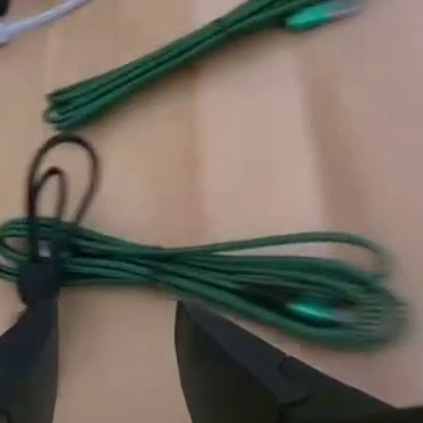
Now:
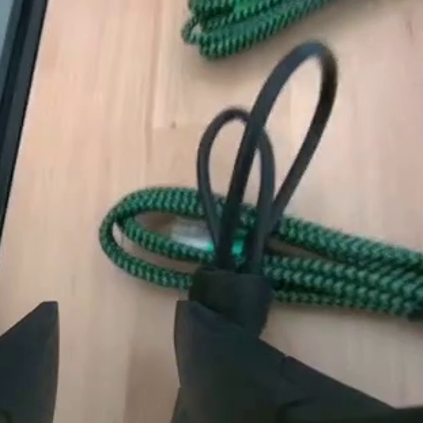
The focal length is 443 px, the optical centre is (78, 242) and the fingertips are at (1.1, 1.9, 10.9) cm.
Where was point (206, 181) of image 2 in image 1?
[31, 210]
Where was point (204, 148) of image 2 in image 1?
[33, 189]
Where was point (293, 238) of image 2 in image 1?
[87, 245]
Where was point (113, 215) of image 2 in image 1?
out of view
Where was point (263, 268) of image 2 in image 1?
[68, 265]
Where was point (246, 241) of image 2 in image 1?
[50, 247]
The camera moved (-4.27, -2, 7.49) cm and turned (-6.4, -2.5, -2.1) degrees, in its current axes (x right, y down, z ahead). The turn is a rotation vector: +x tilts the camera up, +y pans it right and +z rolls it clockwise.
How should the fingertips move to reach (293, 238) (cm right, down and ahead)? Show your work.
In image 1: (87, 245)
Lens distortion: small
With the camera's turn undone = (87, 245) rotated by (6.4, 2.5, 2.1) degrees = (107, 196)
Disparity in x = 107 - 293 = -186 px
Pixels from centre = 107 - 78 = 29 px
Depth = (focal length · move right - pixels from centre · move ahead) / disparity = (443 · (-4.27) - 29 · 7.49) / (-186) = (-1891.61 - 217.21) / (-186) = -2108.82 / (-186) = 11.3 cm
Right of the camera = (x - centre x) · depth / focal length = (293 - 78) · 11.3 / 443 = 5.5 cm
Down from the camera = (y - centre y) · depth / focal length = (238 - 242) · 11.3 / 443 = -0.1 cm
From the fingertips = (right, down, depth) - fingertips = (5.5, -0.1, 11.3) - (1.1, 1.9, 10.9) = (4.4, -2.0, 0.4) cm
Between the fingers? maybe
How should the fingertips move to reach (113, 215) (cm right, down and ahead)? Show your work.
In image 1: out of view, so can't triangulate
Estimated depth ≈ 14.4 cm
Right of the camera = (x - centre x) · depth / focal length = (113 - 78) · 14.4 / 443 = 1.1 cm
Down from the camera = (y - centre y) · depth / focal length = (215 - 242) · 14.4 / 443 = -0.9 cm
From the fingertips = (right, down, depth) - fingertips = (1.1, -0.9, 14.4) - (1.1, 1.9, 10.9) = (0.0, -2.8, 3.5) cm
Between the fingers? no
